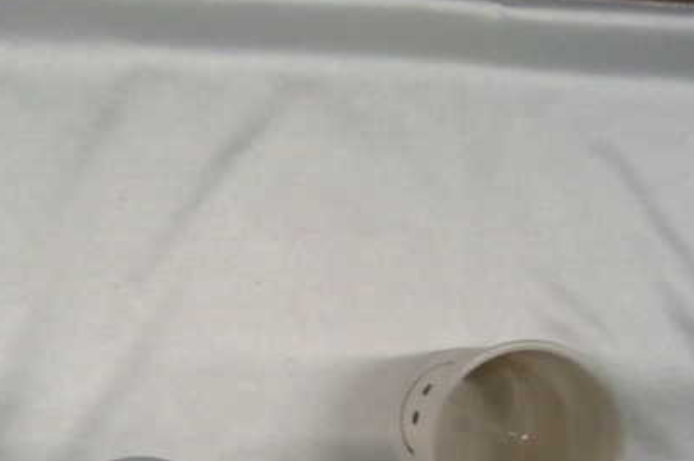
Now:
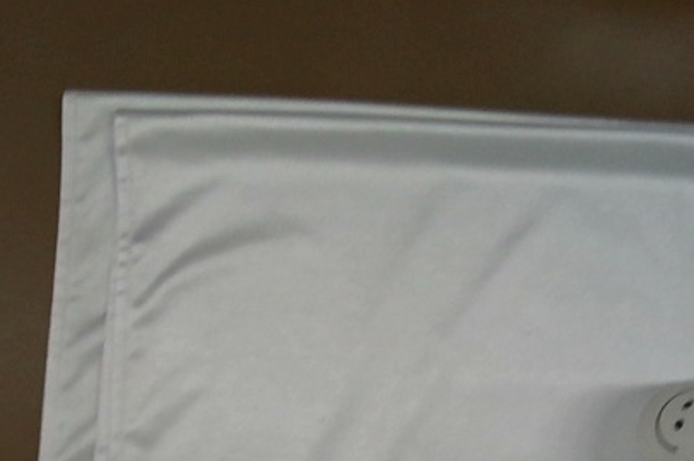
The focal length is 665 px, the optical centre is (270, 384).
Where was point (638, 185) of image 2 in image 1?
[405, 72]
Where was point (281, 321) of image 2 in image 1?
out of view
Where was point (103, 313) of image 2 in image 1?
out of view
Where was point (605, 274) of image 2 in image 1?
[361, 197]
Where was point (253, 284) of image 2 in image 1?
out of view
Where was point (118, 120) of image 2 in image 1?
out of view
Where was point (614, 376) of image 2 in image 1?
[373, 337]
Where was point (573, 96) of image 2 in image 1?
out of view
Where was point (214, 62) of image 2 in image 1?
out of view
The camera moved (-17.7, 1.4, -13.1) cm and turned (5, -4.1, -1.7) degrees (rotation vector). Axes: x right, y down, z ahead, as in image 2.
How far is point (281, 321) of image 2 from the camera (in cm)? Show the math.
In image 1: out of view, so can't triangulate
Estimated depth ≈ 50.7 cm
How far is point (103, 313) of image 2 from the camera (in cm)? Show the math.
In image 1: out of view, so can't triangulate
Estimated depth ≈ 51.0 cm
